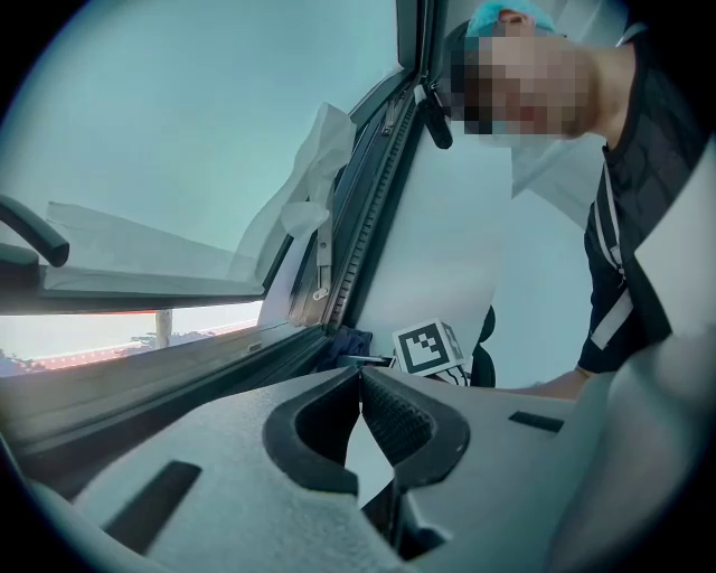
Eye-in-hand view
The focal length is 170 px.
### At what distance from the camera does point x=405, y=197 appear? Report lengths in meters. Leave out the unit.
0.342

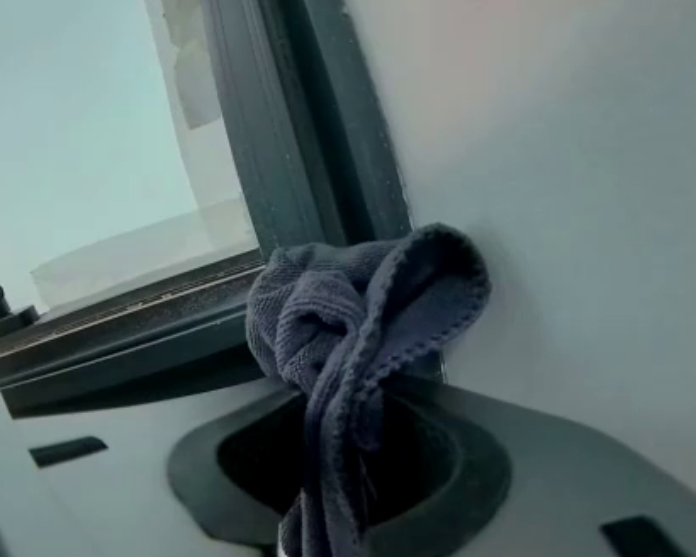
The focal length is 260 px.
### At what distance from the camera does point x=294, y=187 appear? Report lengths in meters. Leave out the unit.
0.108

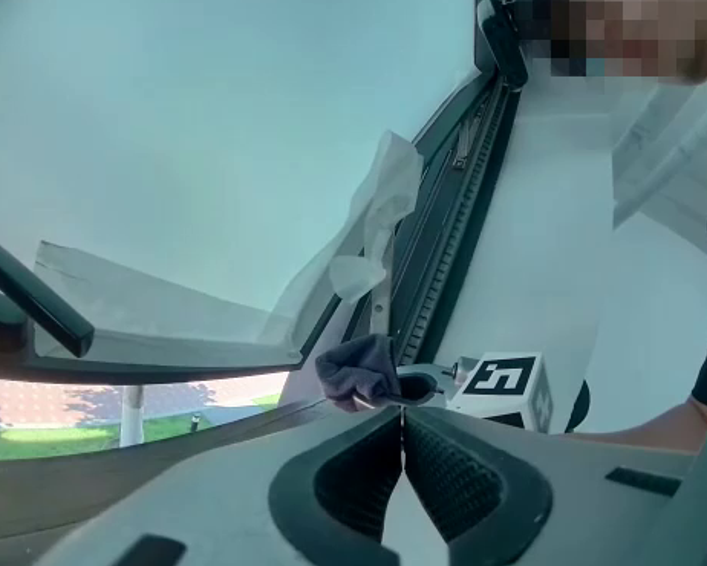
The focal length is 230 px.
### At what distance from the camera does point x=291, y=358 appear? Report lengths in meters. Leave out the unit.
0.355

